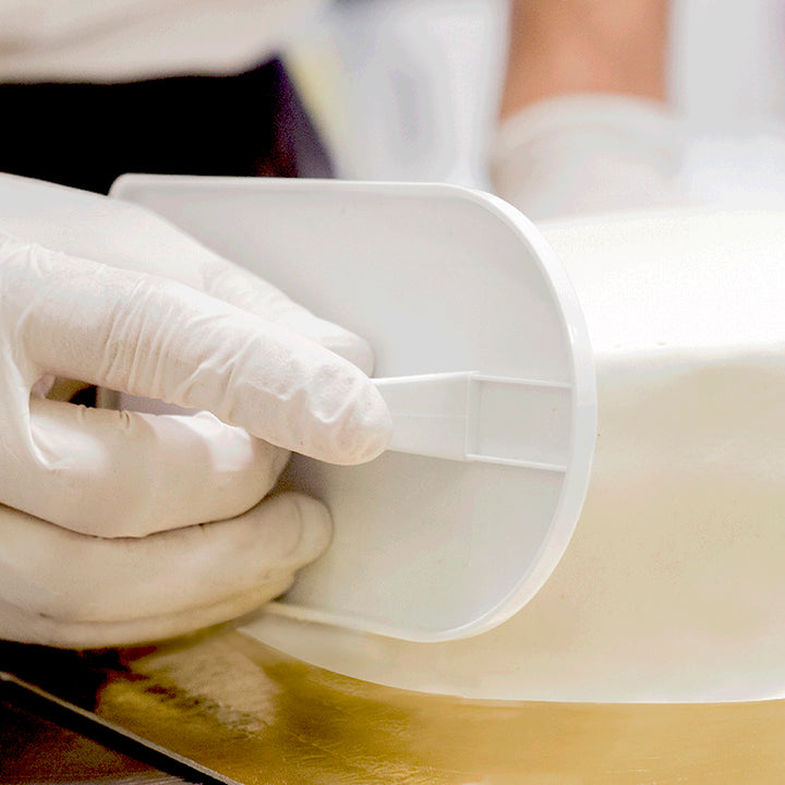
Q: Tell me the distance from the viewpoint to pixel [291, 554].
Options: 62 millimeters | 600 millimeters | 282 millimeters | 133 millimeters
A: 282 millimeters
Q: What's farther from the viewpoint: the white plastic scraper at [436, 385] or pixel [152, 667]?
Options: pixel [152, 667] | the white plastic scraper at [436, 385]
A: pixel [152, 667]
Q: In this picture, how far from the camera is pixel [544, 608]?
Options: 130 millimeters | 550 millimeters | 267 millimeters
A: 267 millimeters
